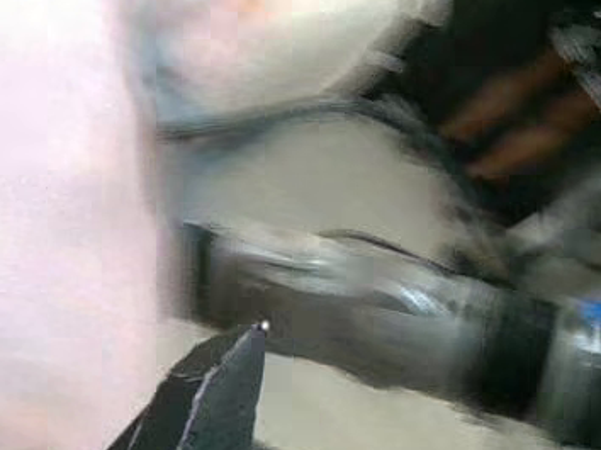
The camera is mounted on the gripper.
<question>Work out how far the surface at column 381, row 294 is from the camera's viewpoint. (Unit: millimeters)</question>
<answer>Maybe 322 millimeters.</answer>
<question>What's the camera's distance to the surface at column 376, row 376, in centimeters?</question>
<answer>Estimated at 32.7 centimeters.</answer>
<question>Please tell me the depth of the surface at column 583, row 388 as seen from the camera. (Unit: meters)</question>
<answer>0.290 meters or so.</answer>
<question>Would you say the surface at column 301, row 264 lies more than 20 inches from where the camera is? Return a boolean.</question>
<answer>false</answer>
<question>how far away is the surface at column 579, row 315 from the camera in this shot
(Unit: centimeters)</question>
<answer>30.7 centimeters or so.</answer>
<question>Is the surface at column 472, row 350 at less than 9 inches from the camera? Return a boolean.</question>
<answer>false</answer>
